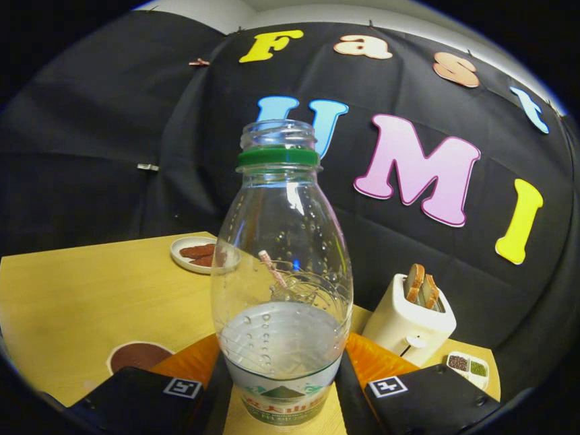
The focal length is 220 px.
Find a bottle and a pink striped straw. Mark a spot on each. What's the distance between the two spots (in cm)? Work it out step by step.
Bottle: at (281, 272), depth ≈ 7.8 cm
Pink striped straw: at (263, 253), depth ≈ 7.8 cm
Gap in the image plane ≈ 1.0 cm
Depth gap = 7.8 - 7.8 = 0.0 cm
Distance = sqrt(gap in the image plane^2 + depth gap^2) = sqrt(1.0^2 + 0.0^2) = 1.0 cm
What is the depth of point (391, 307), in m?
0.287
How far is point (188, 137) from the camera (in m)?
0.868
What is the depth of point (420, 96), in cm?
44.0
